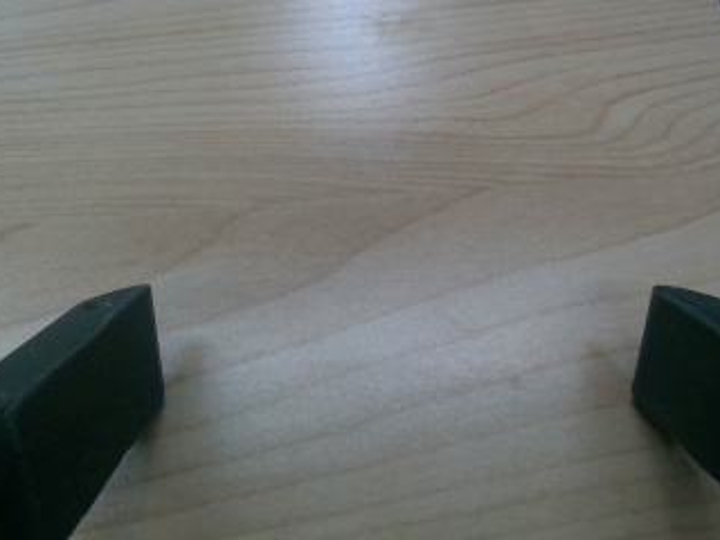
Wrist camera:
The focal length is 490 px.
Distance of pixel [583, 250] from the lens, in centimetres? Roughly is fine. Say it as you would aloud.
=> Eleven centimetres.
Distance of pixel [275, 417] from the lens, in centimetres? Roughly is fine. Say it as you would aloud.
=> Ten centimetres.
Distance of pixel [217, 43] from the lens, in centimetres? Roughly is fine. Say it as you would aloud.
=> Fourteen centimetres.
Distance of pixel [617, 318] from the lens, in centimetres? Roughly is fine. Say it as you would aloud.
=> Eleven centimetres.
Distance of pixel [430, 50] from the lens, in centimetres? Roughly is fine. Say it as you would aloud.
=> Fourteen centimetres.
